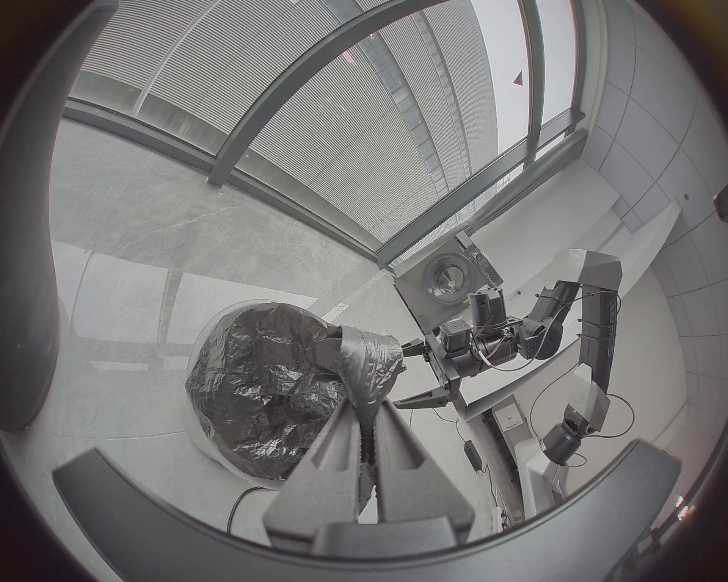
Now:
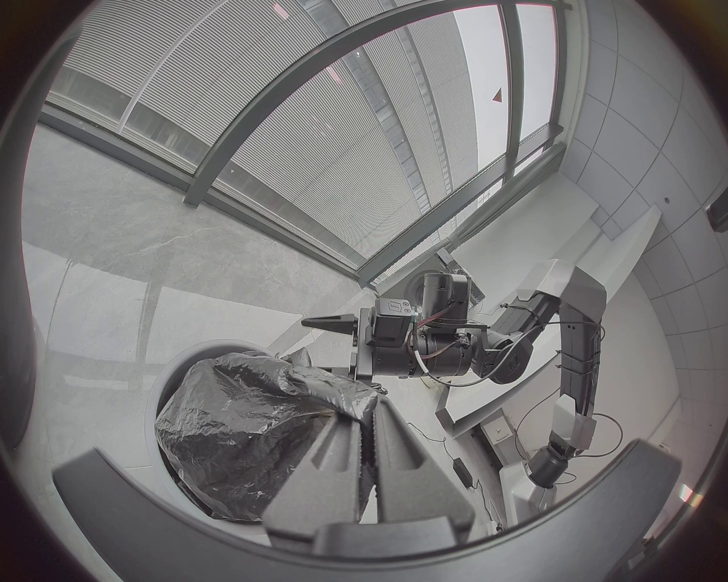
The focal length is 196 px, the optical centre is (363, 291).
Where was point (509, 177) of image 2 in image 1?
[530, 162]
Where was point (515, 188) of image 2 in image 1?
[535, 173]
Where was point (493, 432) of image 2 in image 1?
[504, 419]
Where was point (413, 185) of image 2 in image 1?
[431, 167]
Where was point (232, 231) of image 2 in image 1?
[255, 211]
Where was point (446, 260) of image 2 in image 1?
[465, 244]
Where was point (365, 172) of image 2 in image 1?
[384, 153]
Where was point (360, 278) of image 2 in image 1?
[379, 259]
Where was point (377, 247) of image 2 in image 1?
[395, 230]
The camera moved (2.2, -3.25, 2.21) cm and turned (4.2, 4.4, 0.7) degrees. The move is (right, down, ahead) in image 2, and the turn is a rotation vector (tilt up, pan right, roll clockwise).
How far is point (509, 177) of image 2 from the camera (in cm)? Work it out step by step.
Match in image 1: (530, 162)
Lens distortion: too large to triangulate
Depth: about 158.5 cm
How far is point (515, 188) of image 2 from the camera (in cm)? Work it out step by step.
Match in image 1: (535, 173)
Lens distortion: too large to triangulate
Depth: about 155.9 cm
